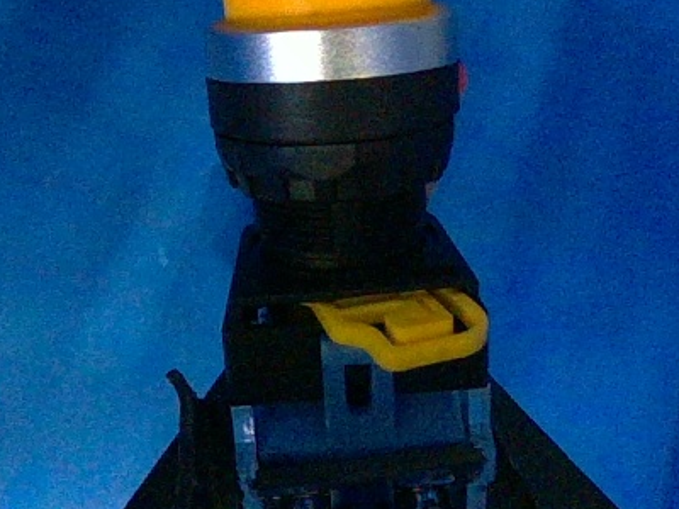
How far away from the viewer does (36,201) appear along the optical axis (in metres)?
0.19

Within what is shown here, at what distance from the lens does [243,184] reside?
8.1 cm

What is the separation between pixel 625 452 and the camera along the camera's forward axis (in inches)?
9.53

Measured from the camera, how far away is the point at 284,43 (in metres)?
0.07

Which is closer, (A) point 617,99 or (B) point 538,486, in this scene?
(B) point 538,486

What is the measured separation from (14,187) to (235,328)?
5.62 inches

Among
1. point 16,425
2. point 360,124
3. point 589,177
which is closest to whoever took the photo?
point 360,124

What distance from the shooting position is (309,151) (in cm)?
7.4

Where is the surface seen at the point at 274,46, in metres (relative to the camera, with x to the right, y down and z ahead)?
(-0.007, -0.022, 0.071)

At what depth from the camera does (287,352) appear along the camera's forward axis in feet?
0.26

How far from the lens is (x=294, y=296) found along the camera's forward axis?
0.08 metres

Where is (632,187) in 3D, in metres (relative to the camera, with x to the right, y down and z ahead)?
(0.113, -0.026, 0.265)

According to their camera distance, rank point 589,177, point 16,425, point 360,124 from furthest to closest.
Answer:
1. point 589,177
2. point 16,425
3. point 360,124

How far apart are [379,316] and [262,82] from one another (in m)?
0.03

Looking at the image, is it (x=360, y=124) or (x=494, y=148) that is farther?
(x=494, y=148)

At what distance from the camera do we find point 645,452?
9.64 inches

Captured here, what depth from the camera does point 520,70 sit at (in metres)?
0.25

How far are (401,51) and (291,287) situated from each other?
2.9cm

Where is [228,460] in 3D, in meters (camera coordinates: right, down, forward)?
(-0.013, 0.025, 0.081)

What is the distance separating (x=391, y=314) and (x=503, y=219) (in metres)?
0.17

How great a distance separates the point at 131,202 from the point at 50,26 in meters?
0.06

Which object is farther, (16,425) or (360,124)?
(16,425)

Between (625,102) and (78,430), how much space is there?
231 millimetres
